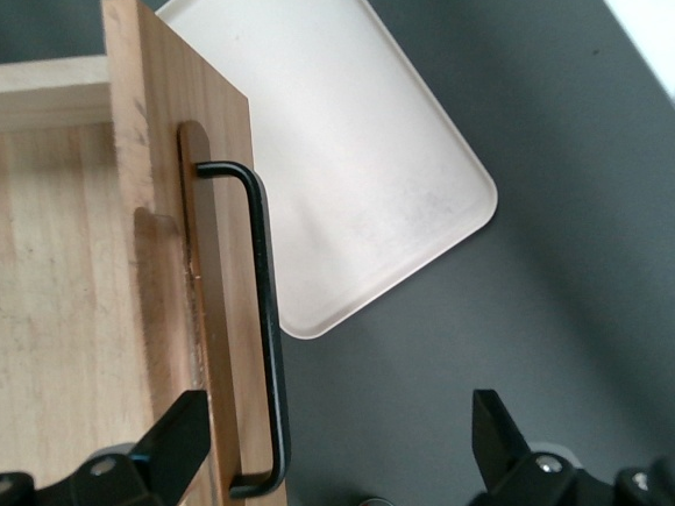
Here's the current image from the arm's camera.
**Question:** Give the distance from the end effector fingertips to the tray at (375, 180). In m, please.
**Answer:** 0.341

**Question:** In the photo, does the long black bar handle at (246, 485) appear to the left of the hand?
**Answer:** yes

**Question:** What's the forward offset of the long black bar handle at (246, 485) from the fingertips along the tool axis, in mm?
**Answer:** 31

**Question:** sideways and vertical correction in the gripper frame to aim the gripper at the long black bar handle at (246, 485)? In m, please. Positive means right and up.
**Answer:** (-0.041, -0.056)

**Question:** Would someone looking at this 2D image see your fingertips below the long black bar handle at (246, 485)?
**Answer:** no

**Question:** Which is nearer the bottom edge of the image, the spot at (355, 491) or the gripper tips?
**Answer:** the spot at (355, 491)

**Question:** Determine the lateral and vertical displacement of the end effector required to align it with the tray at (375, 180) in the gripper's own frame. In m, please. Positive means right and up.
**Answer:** (0.020, 0.079)

